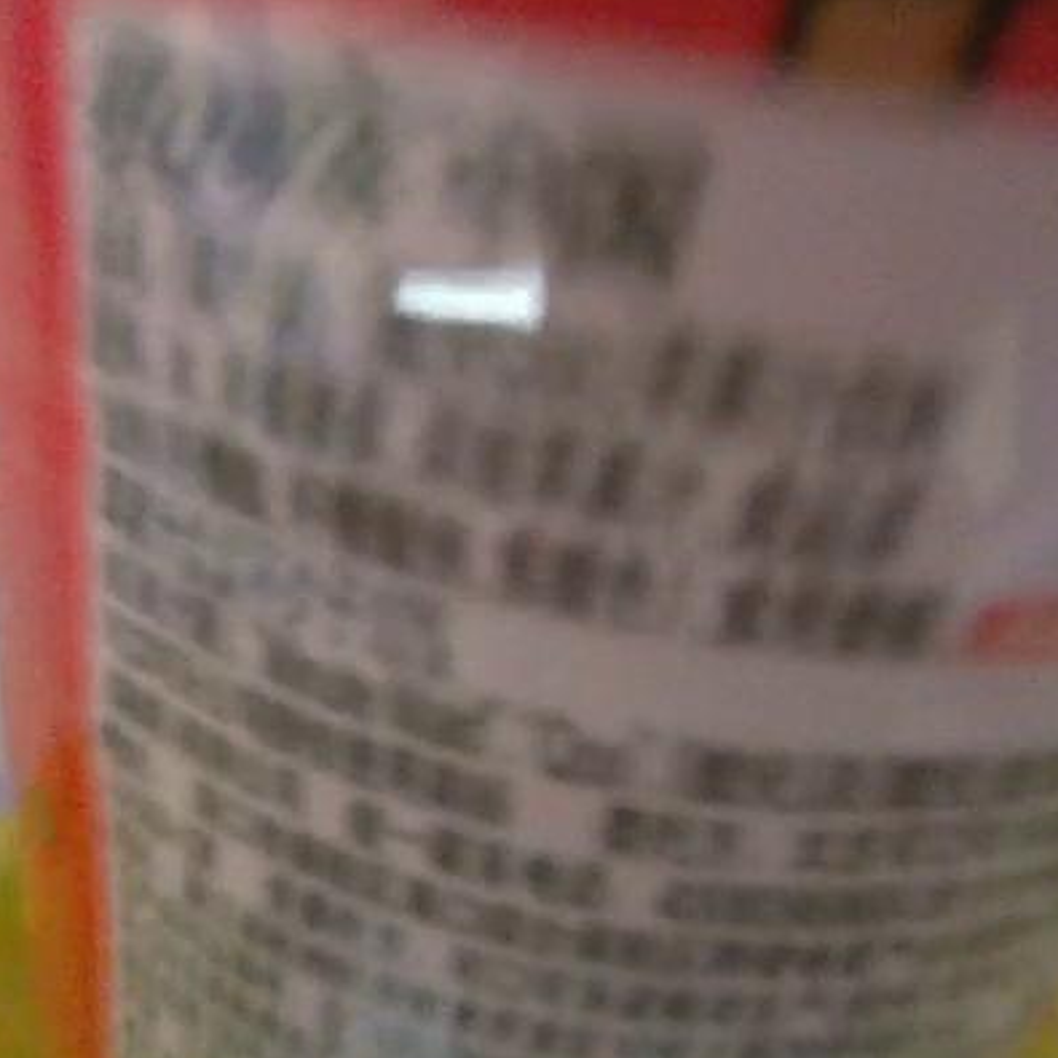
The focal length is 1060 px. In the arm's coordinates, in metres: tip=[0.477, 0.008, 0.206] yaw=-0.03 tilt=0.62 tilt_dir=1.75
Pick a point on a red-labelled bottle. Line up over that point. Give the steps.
Red-labelled bottle: at (603, 547)
Where the gripper would land: (451, 866)
Error right in the image ≈ 0.013 m
Error up in the image ≈ 0.024 m
Image right, in the arm's axes = (cos(yaw), sin(yaw)) = (cos(-0.03), sin(-0.03)) = (1.000, -0.030)
Image up, in the arm's axes = (-sin(yaw), cos(yaw)) = (0.030, 1.000)
Move = error right × image right + error up × image up = 0.013 × (1.000, -0.030) + 0.024 × (0.030, 1.000) = (0.014, 0.024) m
Goal = tip + move = (0.477, 0.008) + (0.014, 0.024) = (0.491, 0.032) m
Distance to move = √(0.014² + 0.024²) = 0.028 m
Lined up to begin with (within 0.02 m)? 0.028 ≥ 0.02, so no
